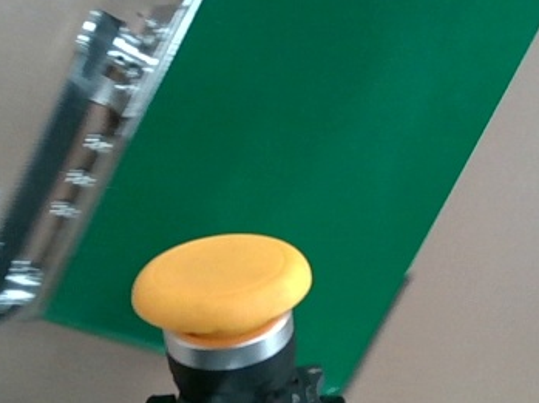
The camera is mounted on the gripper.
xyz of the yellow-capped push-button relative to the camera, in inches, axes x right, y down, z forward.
-0.6, 0.7, 4.9

